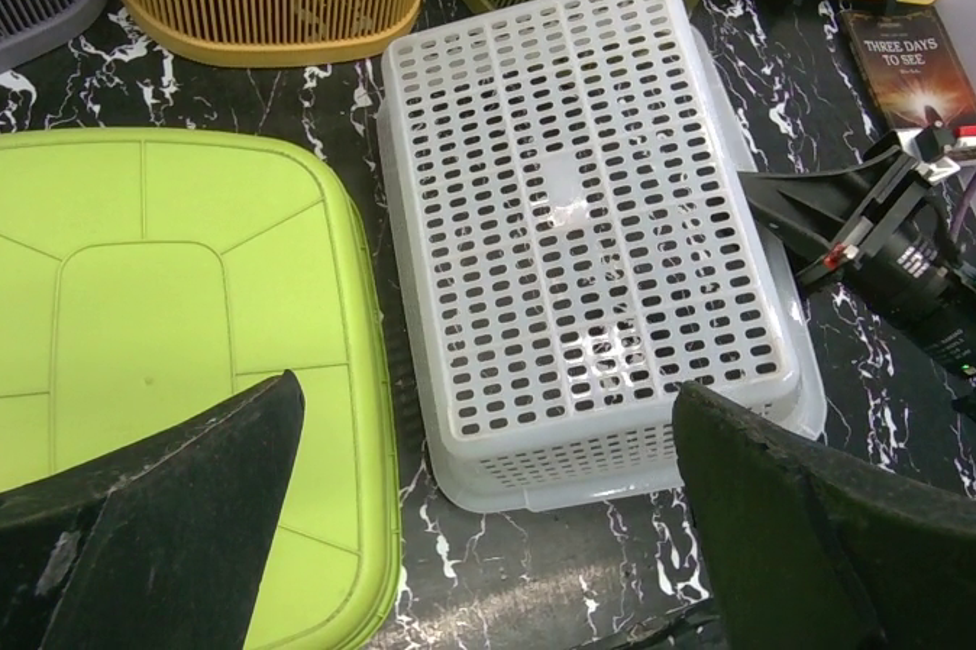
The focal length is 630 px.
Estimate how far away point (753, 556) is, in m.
0.105
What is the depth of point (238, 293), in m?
0.362
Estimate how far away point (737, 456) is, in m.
0.111
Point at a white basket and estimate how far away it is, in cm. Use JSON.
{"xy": [591, 291], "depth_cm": 35.0}
